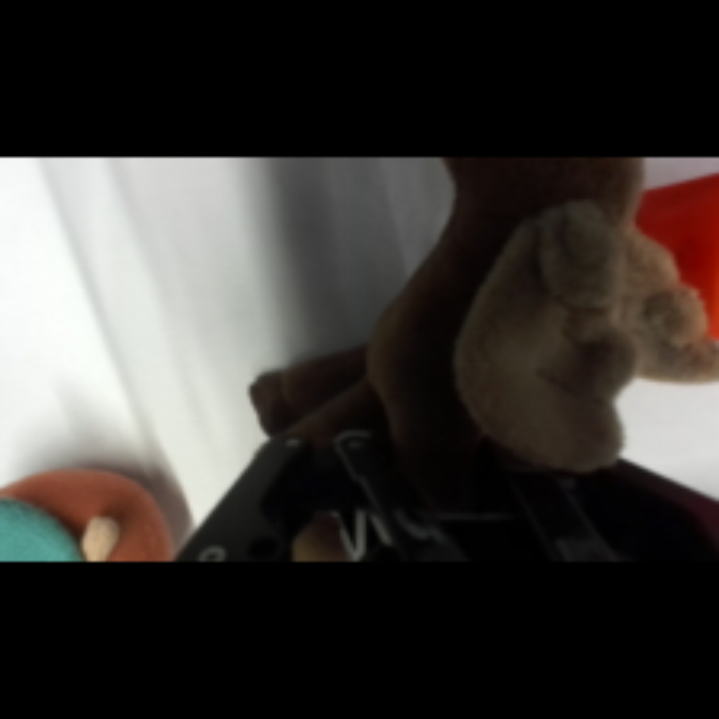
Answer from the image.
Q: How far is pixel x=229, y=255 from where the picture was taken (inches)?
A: ~7.0 in
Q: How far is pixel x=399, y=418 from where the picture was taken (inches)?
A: ~4.5 in
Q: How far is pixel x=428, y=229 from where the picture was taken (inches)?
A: ~6.9 in
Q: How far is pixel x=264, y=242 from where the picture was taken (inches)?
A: ~6.9 in
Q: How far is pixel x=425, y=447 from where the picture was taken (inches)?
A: ~4.5 in
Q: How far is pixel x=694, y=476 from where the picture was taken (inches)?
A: ~7.9 in
